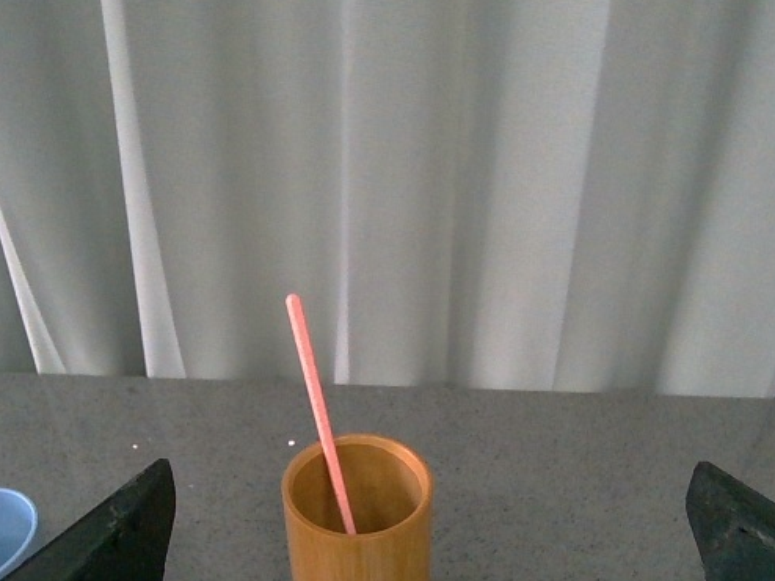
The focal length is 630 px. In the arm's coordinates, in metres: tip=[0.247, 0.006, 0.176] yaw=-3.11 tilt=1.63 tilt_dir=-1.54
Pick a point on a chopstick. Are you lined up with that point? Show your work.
Chopstick: pixel (320, 412)
Spot straight below the gripper: below the image
Offset right in the image ≈ -0.039 m
Offset up in the image ≈ 0.222 m
Image right, in the arm's axes = (cos(yaw), sin(yaw)) = (cos(-3.11), sin(-3.11)) = (-1.000, -0.032)
Image up, in the arm's axes = (-sin(yaw), cos(yaw)) = (0.032, -1.000)
Move = offset right × image right + offset up × image up = -0.039 × (-1.000, -0.032) + 0.222 × (0.032, -1.000) = (0.046, -0.221) m
New position = tip + move = (0.247, 0.006) + (0.046, -0.221) = (0.293, -0.215) m
Distance to move = √(0.046² + (-0.221)²) = 0.226 m
Lined up (within 0.02 m)? 0.226 ≥ 0.02, so no
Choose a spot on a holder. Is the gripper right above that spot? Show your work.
Holder: pixel (356, 564)
Spot straight below the gripper: below the image
Offset right in the image ≈ -0.017 m
Offset up in the image ≈ 0.150 m
Image right, in the arm's axes = (cos(yaw), sin(yaw)) = (cos(-3.11), sin(-3.11)) = (-1.000, -0.032)
Image up, in the arm's axes = (-sin(yaw), cos(yaw)) = (0.032, -1.000)
Move = offset right × image right + offset up × image up = -0.017 × (-1.000, -0.032) + 0.150 × (0.032, -1.000) = (0.022, -0.149) m
New position = tip + move = (0.247, 0.006) + (0.022, -0.149) = (0.269, -0.143) m
Distance to move = √(0.022² + (-0.149)²) = 0.151 m
Lined up (within 0.02 m)? 0.151 ≥ 0.02, so no
